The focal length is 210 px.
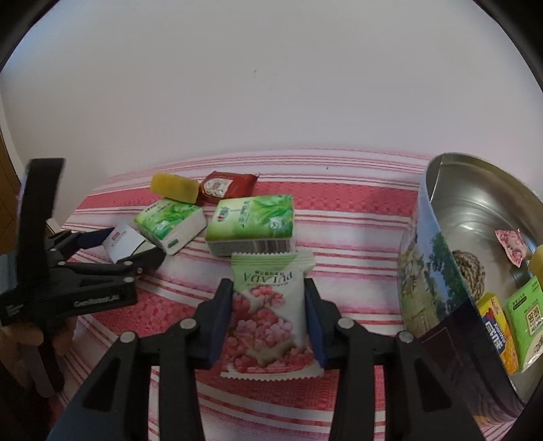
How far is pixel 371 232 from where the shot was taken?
6.64 inches

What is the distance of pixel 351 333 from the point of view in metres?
0.067

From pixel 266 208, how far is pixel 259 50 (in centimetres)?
22.5

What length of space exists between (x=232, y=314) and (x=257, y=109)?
28.3 cm

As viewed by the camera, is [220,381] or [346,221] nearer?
[220,381]

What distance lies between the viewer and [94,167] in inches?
17.36

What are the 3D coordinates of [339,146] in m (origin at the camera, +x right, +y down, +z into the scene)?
(0.114, -0.129, 0.292)

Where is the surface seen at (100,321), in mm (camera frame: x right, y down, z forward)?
(-168, 93, 148)

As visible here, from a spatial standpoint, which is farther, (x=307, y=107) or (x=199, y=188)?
(x=307, y=107)

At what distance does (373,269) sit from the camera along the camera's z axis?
0.144 m

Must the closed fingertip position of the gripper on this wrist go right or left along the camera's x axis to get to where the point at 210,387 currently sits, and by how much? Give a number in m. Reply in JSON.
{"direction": "left", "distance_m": 0.038}

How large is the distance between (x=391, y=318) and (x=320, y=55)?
0.298m

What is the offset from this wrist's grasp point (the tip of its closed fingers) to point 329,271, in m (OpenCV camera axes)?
(0.047, -0.005, 0.022)

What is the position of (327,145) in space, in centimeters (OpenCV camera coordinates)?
(9.6, -13.1, 29.8)

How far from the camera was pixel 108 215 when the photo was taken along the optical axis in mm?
291

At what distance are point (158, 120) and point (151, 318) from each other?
1.117 ft

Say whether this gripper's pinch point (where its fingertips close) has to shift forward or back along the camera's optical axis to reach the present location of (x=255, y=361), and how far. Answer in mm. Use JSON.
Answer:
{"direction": "back", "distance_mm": 42}

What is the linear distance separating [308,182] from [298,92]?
5.39 inches

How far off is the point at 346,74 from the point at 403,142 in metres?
0.135

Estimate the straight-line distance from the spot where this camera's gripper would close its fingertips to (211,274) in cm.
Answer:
6.4

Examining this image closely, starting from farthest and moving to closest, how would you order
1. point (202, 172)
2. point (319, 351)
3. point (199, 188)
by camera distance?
point (202, 172), point (199, 188), point (319, 351)

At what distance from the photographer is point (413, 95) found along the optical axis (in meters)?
0.193

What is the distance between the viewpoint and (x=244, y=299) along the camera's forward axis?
107 millimetres

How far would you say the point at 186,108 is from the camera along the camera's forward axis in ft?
0.957

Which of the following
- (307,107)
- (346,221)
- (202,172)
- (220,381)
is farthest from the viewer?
(202,172)

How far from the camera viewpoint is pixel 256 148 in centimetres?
32.6
